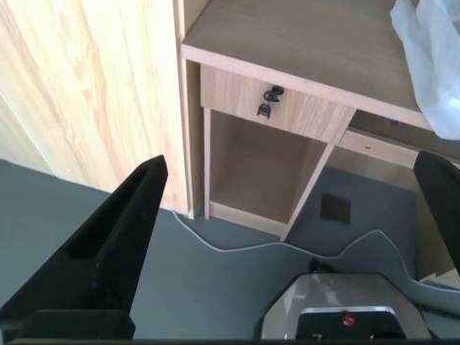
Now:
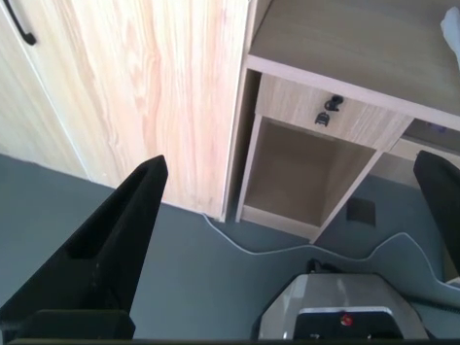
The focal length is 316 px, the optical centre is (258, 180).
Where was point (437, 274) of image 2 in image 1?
[410, 272]
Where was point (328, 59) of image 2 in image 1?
[267, 49]
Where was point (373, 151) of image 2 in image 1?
[325, 144]
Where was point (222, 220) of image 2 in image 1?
[191, 216]
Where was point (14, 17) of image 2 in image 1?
out of view
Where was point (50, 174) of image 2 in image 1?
[19, 170]
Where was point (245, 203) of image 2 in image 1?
[211, 200]
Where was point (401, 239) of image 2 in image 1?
[375, 236]
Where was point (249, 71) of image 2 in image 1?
[188, 62]
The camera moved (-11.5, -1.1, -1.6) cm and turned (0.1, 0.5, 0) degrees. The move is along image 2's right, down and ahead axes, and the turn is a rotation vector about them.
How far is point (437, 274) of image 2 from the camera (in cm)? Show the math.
In image 1: (410, 272)
Lens distortion: small
Without the rotation = (410, 272) rotated by (-0.1, -0.5, 0) degrees = (407, 272)
Disparity in x = 407 - 437 = -30 px
Pixels from centre = 407 - 258 = 149 px
Depth = (focal length × move right - pixels from centre × move ahead) / disparity = (316 × (-11.5) - 149 × (-1.6)) / (-30) = (-3634 - (-238.4)) / (-30) = -3395.6 / (-30) = 113.2 cm
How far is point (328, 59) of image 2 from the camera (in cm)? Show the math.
In image 1: (267, 49)
Lens distortion: small
Without the rotation = (267, 49) rotated by (-0.1, -0.5, 0) degrees = (264, 50)
Disparity in x = 264 - 328 = -64 px
Pixels from centre = 264 - 258 = 6 px
Depth = (focal length × move right - pixels from centre × move ahead) / disparity = (316 × (-11.5) - 6 × (-1.6)) / (-64) = (-3634 - (-9.6)) / (-64) = -3624.4 / (-64) = 56.6 cm
